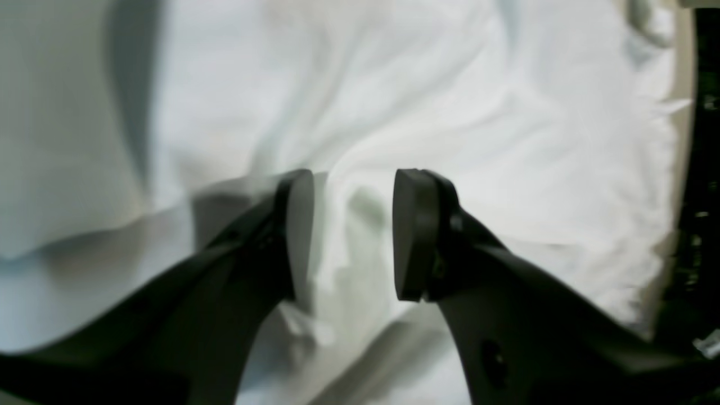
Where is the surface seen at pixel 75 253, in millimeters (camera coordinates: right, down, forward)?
(-110, 18, 114)

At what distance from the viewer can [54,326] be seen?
11.2cm

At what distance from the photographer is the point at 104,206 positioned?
11.8 centimetres

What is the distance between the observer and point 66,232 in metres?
0.112

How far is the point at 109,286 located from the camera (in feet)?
0.391

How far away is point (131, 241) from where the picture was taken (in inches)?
4.82

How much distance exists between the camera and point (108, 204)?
0.390 feet

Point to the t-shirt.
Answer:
(506, 112)

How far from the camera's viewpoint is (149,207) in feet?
0.410

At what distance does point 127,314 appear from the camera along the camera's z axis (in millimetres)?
55
